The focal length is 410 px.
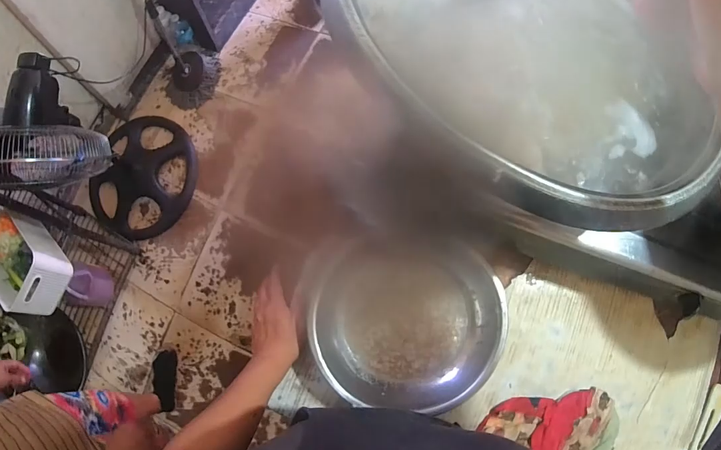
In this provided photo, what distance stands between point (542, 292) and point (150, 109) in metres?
1.598

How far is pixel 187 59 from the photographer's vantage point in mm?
1515

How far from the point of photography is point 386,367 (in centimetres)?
53.7

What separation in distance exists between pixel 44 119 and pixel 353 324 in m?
1.003

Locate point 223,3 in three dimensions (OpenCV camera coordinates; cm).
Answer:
(-59.5, -92.7, 149.3)

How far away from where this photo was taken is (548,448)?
484mm

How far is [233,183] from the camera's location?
152.6cm

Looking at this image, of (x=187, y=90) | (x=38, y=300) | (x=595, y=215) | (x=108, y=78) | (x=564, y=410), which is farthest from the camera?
(x=187, y=90)

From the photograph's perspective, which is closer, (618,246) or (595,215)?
(595,215)

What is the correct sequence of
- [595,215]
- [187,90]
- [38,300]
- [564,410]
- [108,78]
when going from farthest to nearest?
1. [187,90]
2. [108,78]
3. [38,300]
4. [564,410]
5. [595,215]

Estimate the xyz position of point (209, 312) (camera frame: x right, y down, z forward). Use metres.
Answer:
(-0.532, 0.317, 1.364)

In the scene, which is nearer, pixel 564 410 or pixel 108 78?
pixel 564 410

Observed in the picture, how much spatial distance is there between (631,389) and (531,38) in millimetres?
560

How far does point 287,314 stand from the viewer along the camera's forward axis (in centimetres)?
53.8

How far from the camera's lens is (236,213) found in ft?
4.819

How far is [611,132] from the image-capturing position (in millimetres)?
381

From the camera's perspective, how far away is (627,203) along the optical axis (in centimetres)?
27.0

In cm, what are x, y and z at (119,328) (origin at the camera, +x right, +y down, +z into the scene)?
(-92.1, 42.3, 135.1)

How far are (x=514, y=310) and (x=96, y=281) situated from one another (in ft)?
4.575

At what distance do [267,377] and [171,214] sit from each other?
1161 millimetres

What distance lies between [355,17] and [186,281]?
1.316 m

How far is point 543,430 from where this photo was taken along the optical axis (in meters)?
0.497

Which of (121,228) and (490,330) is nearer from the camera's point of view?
(490,330)
